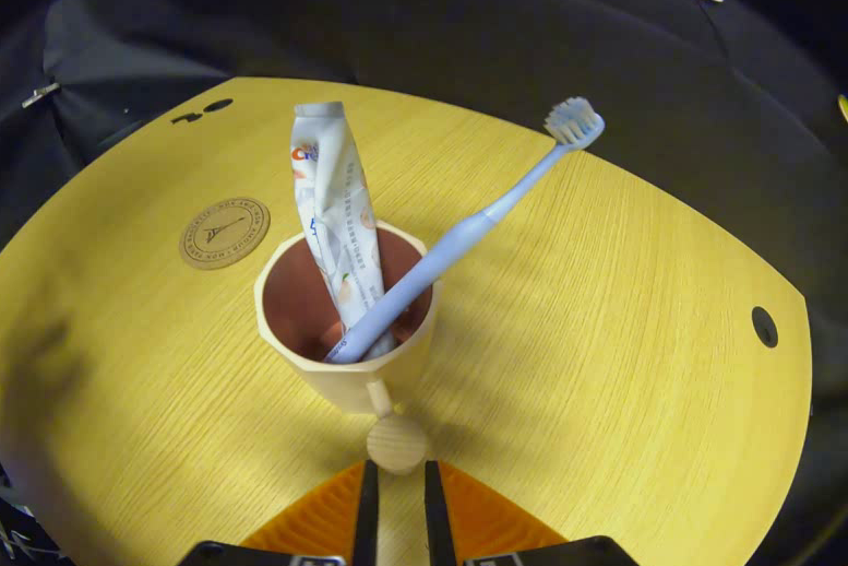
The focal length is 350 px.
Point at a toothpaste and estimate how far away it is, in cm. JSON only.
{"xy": [329, 173], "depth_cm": 11.4}
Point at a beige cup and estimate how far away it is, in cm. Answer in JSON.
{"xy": [299, 320], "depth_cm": 17.6}
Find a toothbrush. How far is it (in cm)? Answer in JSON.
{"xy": [575, 126], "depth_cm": 8.2}
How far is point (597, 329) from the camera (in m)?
0.223
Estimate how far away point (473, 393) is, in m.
0.206
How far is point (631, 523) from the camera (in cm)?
14.9
